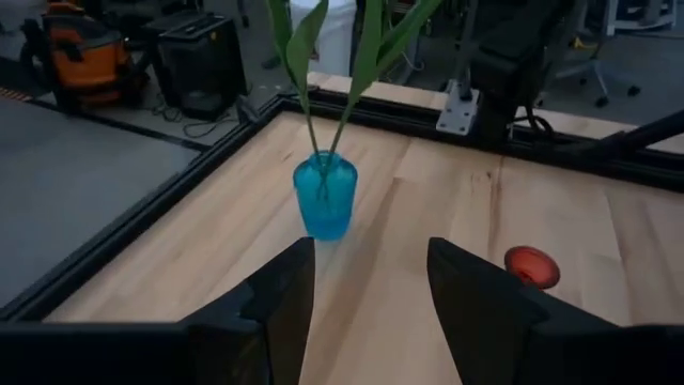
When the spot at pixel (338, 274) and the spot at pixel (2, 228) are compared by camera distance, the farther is the spot at pixel (2, 228).
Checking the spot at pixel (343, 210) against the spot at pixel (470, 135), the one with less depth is the spot at pixel (343, 210).
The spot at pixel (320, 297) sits 13.7 in from the camera.
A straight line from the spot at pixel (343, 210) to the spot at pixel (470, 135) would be 10.7 in long.
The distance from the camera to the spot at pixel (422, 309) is 13.3 in.
